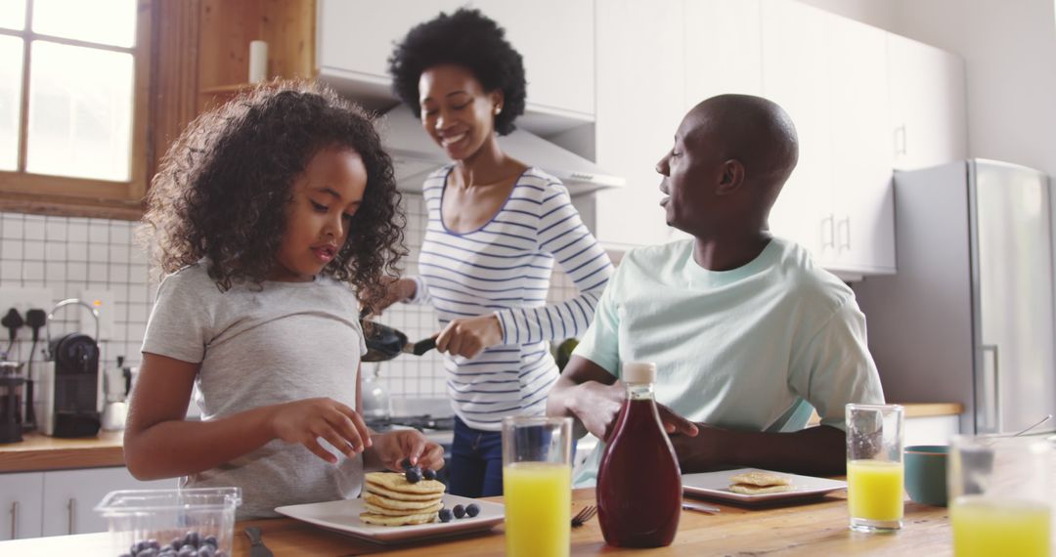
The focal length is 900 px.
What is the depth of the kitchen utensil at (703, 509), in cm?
107.8
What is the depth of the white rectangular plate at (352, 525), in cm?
93.8
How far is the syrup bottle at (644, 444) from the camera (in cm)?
85.6
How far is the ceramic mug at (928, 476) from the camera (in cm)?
110.4
